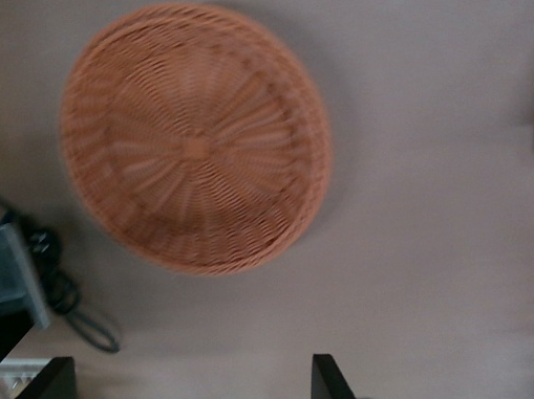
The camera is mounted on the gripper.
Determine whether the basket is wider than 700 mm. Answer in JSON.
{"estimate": false}
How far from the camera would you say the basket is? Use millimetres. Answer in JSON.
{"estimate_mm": 466}
